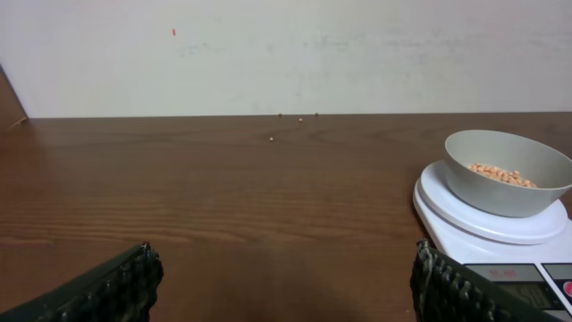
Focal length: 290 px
(1) You're trying to reach the bowl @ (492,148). Move left or right? Reply in plain English.
Solution: Right!
(2) gripper pushed 10 cm where it points... still short of the bowl?
Solution: yes
(3) Is the scale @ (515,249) right of the gripper or left of it? Reply in plain English.
Solution: I'd say right.
(4) Ignoring left-right and up-down, how far ahead of the fingers along the gripper's pointing direction is the scale? Reply in plain English.
Solution: 13.6 cm in the pointing direction.
